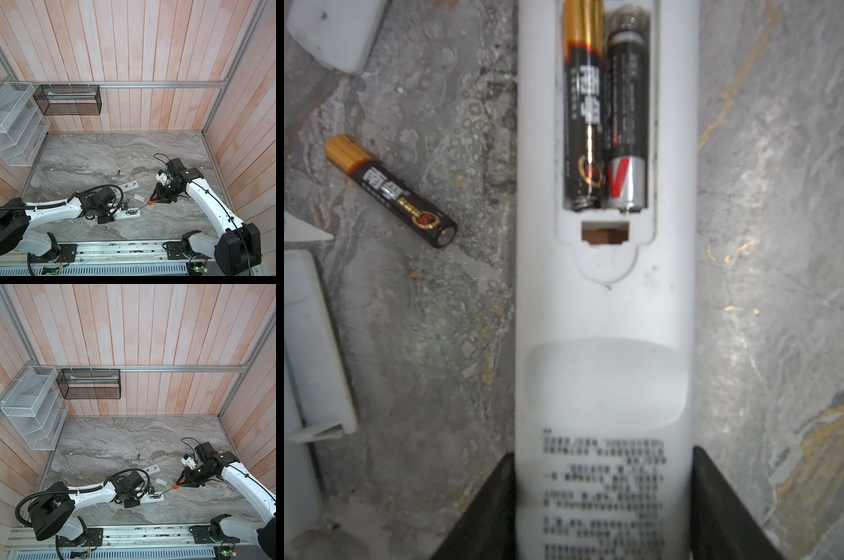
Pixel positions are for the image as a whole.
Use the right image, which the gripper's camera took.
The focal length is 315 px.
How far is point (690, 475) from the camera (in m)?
0.086
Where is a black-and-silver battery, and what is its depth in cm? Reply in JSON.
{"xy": [627, 122], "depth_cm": 7.9}
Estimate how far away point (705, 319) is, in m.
0.101
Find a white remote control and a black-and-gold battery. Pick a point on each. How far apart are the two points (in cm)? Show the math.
White remote control: at (604, 340), depth ~ 7.8 cm
Black-and-gold battery: at (584, 111), depth ~ 7.9 cm
Offset in the image plane ~ 5.4 cm
Depth offset = 7.9 - 7.8 = 0.1 cm
Total distance = sqrt(offset in the image plane**2 + depth offset**2) = sqrt(5.4**2 + 0.1**2) = 5.4 cm
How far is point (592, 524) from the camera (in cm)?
8.0
